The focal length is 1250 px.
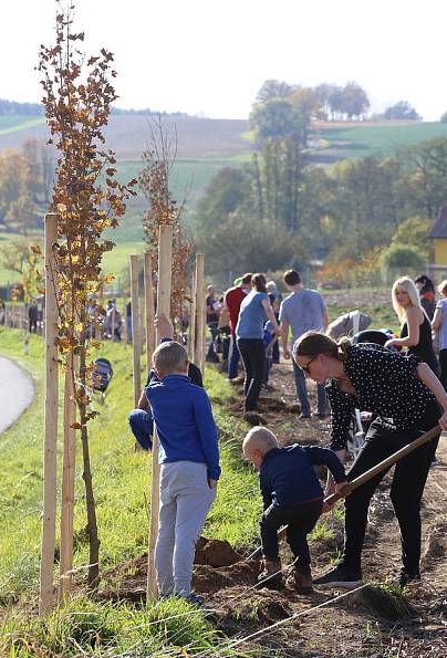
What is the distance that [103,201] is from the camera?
8217mm

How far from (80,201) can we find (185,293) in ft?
37.3

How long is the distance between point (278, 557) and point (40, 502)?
6048 millimetres

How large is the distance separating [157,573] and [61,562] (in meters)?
0.55

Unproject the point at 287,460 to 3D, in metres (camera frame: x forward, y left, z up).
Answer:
(7.73, -0.39, -0.81)

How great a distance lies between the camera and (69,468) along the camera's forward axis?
291 inches

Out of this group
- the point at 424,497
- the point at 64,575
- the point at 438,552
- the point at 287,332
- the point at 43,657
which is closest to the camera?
the point at 43,657

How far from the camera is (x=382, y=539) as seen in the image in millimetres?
9281

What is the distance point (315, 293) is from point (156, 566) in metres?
8.45

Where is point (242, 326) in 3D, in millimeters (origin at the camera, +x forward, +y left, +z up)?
(16021, -249, 29)

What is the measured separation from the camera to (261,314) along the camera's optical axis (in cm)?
1602

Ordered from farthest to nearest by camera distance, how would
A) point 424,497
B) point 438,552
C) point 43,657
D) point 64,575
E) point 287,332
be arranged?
point 287,332 > point 424,497 > point 438,552 > point 64,575 > point 43,657

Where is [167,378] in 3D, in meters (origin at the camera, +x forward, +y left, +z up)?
(6.93, 0.31, -0.28)

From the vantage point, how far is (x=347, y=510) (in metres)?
7.89

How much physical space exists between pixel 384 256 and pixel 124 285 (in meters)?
19.4

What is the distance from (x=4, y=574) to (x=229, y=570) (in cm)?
182

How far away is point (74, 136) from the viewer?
8.06 m

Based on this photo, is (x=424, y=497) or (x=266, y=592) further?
(x=424, y=497)

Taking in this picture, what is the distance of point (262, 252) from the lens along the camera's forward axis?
6465cm

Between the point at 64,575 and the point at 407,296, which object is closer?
the point at 64,575

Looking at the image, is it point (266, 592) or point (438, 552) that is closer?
point (266, 592)

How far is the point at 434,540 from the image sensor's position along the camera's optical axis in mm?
8981

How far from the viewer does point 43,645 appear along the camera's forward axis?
5610mm
